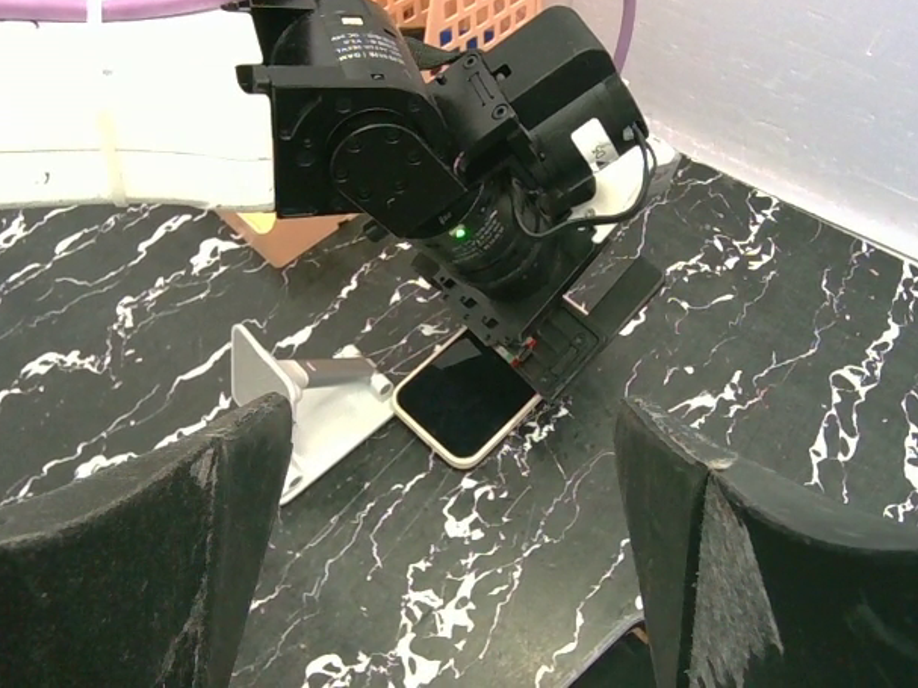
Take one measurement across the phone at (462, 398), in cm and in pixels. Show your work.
True span ≈ 7.6 cm
Endpoints: (427, 361), (501, 439)
Span in the image = √((501 − 427)² + (439 − 361)²) = 108 px
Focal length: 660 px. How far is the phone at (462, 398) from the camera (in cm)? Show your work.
Distance = focal length × true span ÷ span in the image = 660 × 7.6 ÷ 108 = 46.4 cm
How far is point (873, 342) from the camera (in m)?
0.476
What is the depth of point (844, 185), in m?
0.534
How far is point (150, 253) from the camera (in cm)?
55.2
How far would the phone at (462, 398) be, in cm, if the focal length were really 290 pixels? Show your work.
Distance = focal length × true span ÷ span in the image = 290 × 7.6 ÷ 108 = 20.4 cm
